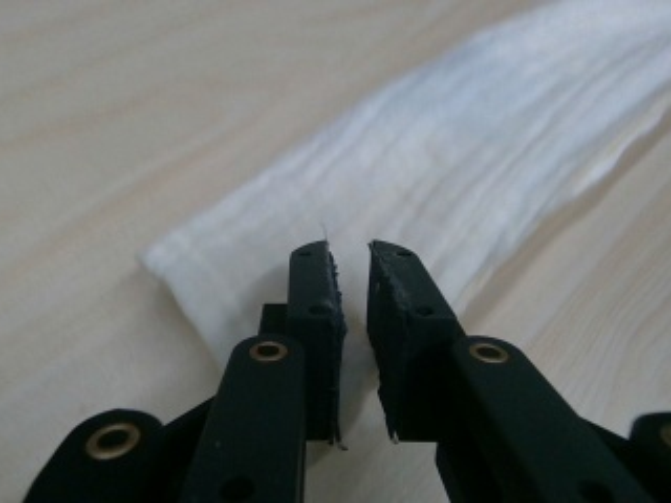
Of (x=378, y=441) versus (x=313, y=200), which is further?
(x=313, y=200)

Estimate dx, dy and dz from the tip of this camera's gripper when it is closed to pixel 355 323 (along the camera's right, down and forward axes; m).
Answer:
(0.002, 0.011, 0.001)

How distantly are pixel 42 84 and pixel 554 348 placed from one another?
0.20 m

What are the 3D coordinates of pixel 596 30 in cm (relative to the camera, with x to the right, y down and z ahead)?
(12.2, -10.4, 21.9)

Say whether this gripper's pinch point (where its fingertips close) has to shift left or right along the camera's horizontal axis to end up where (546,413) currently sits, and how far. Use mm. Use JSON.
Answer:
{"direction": "right", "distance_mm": 24}

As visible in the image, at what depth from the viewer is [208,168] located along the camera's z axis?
155mm

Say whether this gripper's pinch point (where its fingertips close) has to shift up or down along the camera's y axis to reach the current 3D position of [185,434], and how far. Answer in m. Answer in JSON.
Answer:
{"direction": "down", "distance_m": 0.018}

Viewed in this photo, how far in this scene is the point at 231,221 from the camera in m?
0.14

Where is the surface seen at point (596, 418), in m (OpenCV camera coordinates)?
(0.070, 0.045, 0.126)

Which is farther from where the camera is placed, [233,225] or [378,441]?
[233,225]

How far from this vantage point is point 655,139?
0.18 metres

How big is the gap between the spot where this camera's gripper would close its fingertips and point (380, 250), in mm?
16

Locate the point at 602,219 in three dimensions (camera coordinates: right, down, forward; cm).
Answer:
(9.2, -1.1, 16.1)

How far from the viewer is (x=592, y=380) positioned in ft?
0.43

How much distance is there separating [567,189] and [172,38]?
166 millimetres

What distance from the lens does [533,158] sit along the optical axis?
0.17m

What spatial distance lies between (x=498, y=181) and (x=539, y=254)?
1.21 inches

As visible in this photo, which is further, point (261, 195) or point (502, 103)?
point (502, 103)

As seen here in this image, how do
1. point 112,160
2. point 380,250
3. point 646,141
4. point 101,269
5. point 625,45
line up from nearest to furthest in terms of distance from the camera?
point 380,250 < point 101,269 < point 112,160 < point 646,141 < point 625,45

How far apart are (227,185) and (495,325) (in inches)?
3.77

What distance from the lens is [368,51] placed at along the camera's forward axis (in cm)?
19.5

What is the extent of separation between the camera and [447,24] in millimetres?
210

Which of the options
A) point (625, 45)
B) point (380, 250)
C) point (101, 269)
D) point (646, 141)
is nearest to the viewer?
point (380, 250)

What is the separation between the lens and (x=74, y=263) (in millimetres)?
132

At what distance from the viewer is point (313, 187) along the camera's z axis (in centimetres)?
15.5

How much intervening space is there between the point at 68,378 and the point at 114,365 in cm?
1.2
